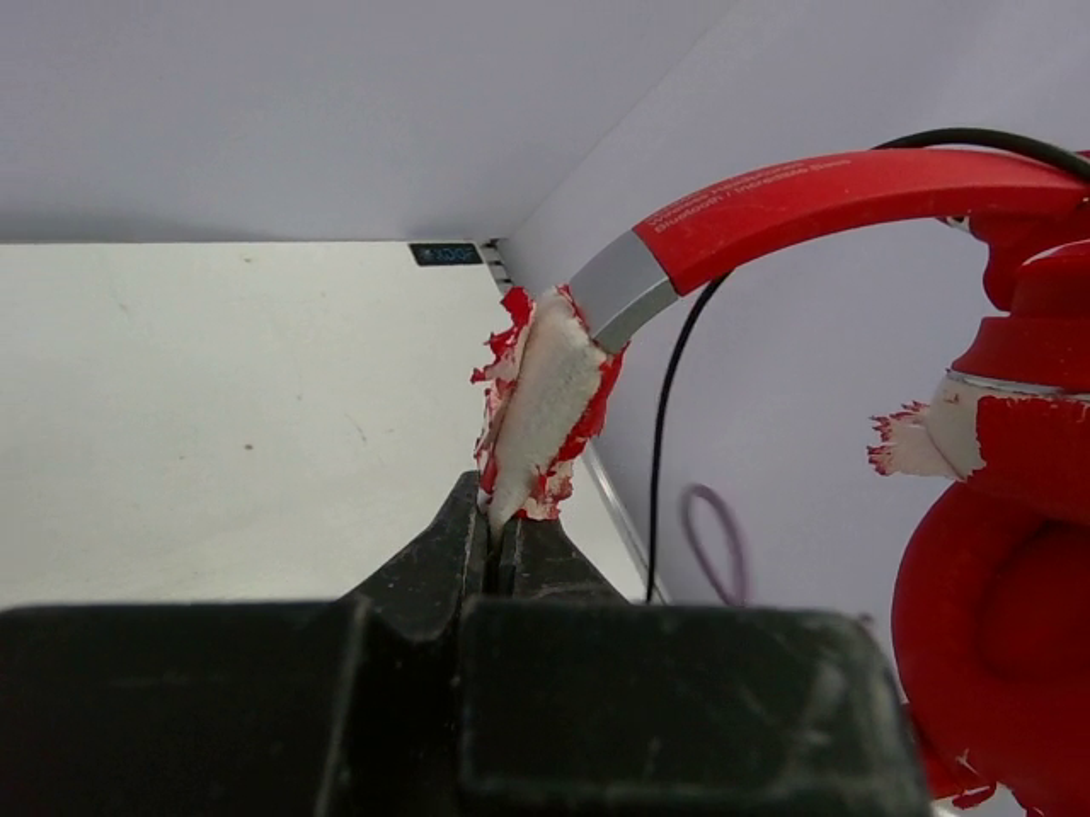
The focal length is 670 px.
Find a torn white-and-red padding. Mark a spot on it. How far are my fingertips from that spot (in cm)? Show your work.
Where the fingertips would meet: at (508, 490), depth ≈ 14.9 cm
Torn white-and-red padding: at (550, 378), depth ≈ 10.7 cm
Ahead = object depth - fingertip depth = 10.7 - 14.9 = -4.2 cm
Right of the fingertips ≈ 0.8 cm
Down from the fingertips ≈ -2.3 cm
Total distance = √(ahead² + right² + down²) = √((-4.2)² + 0.8² + (-2.3)²) = 4.9 cm
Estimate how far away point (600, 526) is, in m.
0.817
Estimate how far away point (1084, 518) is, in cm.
12.0
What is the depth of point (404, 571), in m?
0.090
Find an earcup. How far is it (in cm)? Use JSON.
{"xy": [993, 671], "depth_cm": 13.9}
